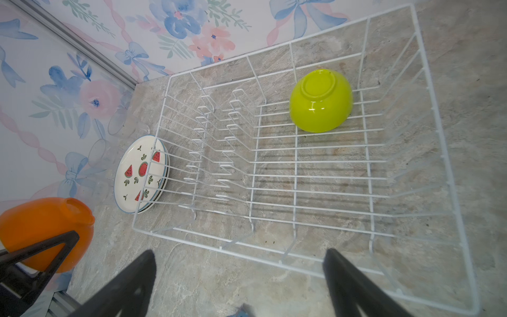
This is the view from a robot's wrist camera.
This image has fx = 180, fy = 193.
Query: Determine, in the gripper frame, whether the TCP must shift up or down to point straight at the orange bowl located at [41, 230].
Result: Down
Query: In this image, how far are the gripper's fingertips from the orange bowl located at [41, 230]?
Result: 29.9 cm
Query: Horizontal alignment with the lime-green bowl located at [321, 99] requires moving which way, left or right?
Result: Right
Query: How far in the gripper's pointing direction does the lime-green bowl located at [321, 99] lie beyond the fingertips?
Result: 23.4 cm
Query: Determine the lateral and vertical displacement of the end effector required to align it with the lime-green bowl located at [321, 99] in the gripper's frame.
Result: Right: 13.6 cm and up: 3.8 cm
